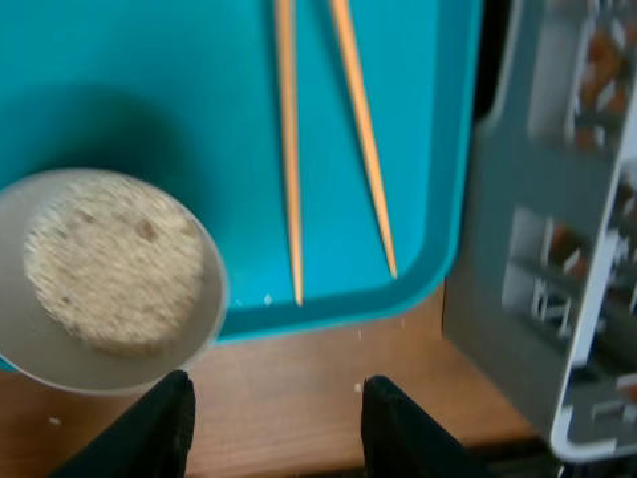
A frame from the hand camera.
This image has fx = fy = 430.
distance from camera to point (120, 94) - 206 mm
distance from camera to point (209, 121) - 221 mm
distance from camera to point (404, 252) - 282 mm
